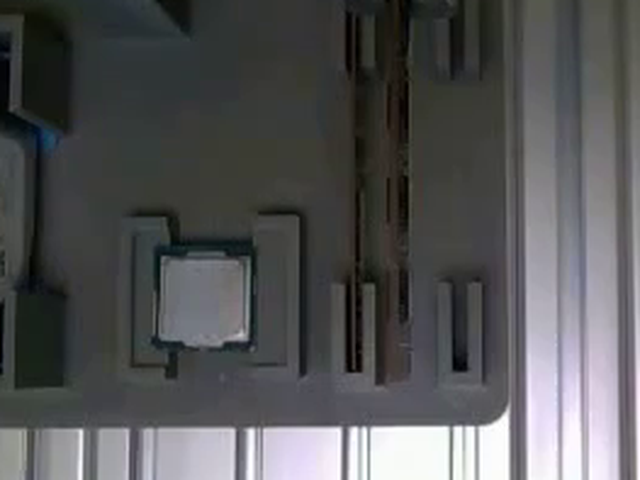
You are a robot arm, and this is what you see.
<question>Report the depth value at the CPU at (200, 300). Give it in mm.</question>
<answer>~345 mm.</answer>
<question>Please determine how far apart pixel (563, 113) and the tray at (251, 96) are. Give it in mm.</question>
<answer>~114 mm.</answer>
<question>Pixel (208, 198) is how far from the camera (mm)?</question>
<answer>~361 mm.</answer>
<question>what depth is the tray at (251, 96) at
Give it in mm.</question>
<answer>~363 mm.</answer>
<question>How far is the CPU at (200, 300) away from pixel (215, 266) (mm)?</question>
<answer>~13 mm.</answer>
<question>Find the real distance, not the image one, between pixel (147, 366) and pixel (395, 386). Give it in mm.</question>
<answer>~87 mm.</answer>
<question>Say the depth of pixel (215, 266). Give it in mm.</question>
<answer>~346 mm.</answer>
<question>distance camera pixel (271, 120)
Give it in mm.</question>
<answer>~360 mm.</answer>
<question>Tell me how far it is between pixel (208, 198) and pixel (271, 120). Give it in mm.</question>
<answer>~36 mm.</answer>
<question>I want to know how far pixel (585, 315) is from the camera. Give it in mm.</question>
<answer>~339 mm.</answer>
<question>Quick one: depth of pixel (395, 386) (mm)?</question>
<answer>~340 mm.</answer>
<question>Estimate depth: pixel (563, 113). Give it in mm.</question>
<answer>~348 mm.</answer>
